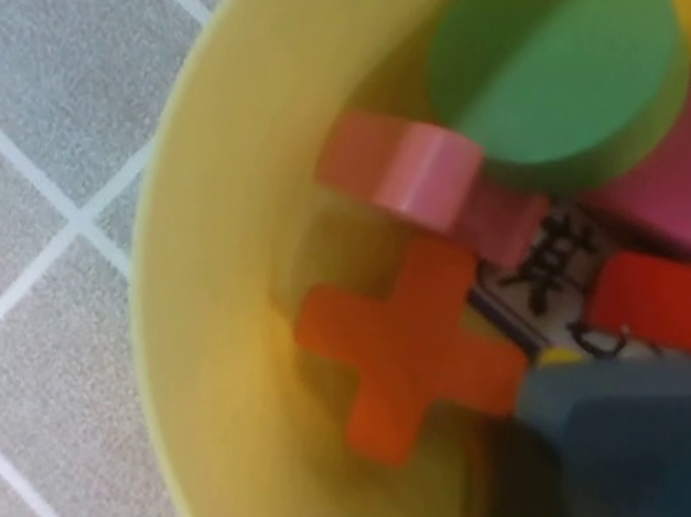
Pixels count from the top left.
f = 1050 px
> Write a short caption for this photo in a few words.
Colourful toy shapes in a yellow container
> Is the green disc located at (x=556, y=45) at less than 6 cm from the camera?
No.
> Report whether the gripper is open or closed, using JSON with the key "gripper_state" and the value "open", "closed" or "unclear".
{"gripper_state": "unclear"}
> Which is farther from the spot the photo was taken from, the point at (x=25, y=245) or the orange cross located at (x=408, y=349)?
The point at (x=25, y=245).
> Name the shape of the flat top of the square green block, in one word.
Round
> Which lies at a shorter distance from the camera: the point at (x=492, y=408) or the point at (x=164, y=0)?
The point at (x=492, y=408).
